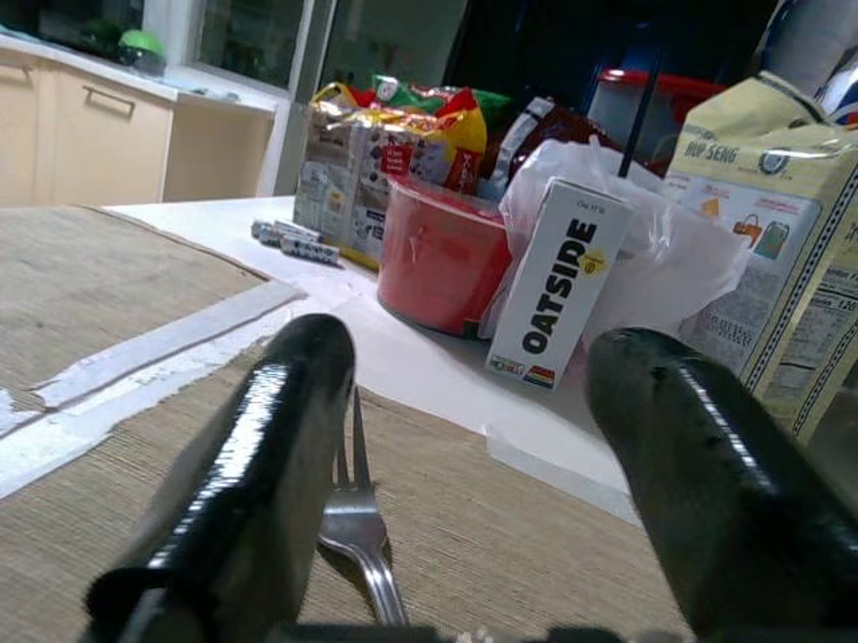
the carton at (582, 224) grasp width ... 0.05 meters
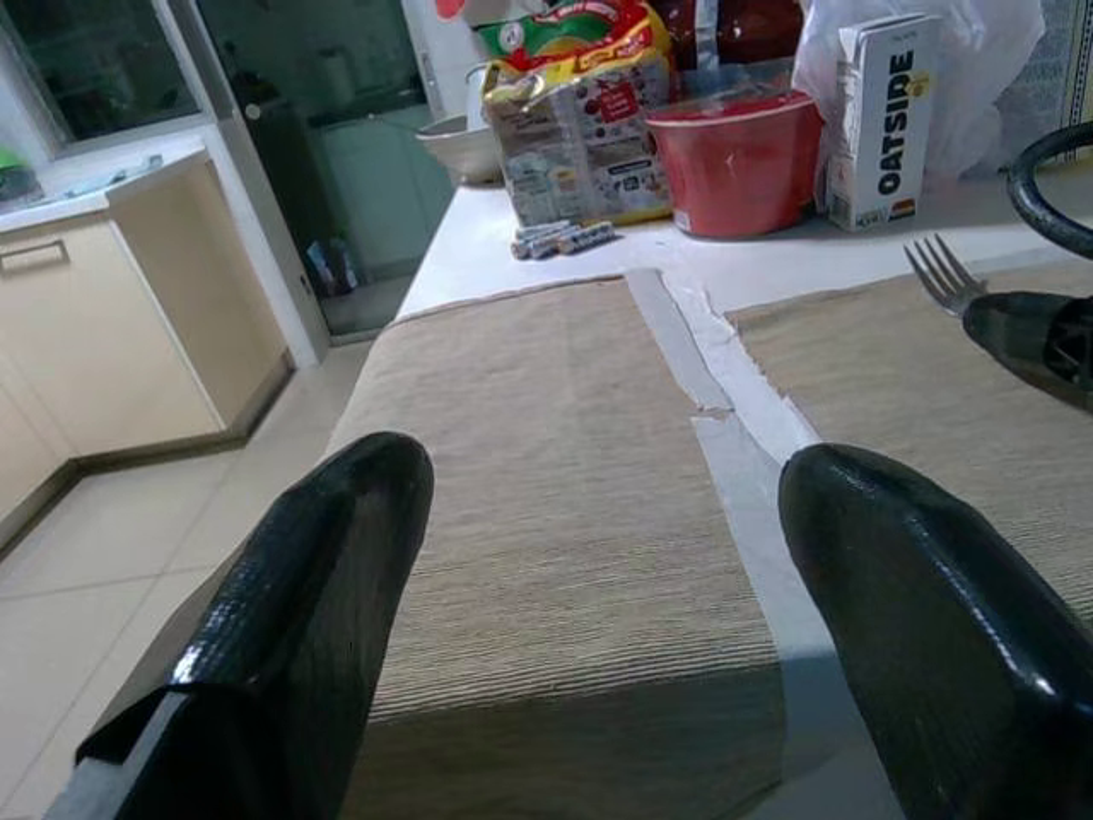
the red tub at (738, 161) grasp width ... 0.10 meters
